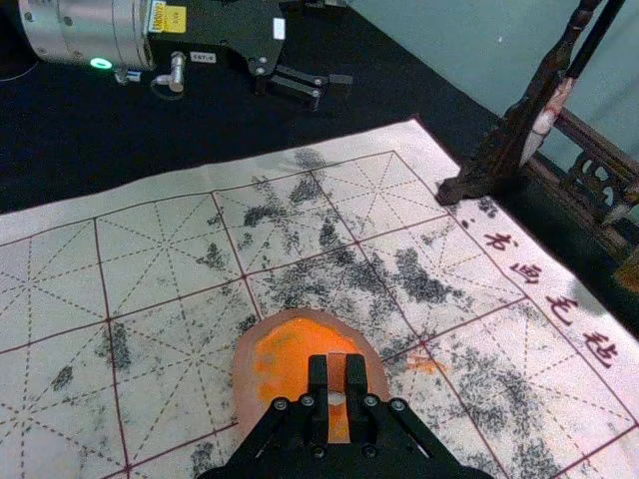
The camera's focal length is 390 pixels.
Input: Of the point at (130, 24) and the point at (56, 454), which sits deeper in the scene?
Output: point at (130, 24)
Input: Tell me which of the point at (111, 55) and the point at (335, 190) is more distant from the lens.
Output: point at (335, 190)
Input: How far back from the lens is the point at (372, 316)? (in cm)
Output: 28.6
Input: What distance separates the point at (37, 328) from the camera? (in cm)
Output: 26.4
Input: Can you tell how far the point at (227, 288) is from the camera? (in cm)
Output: 29.3
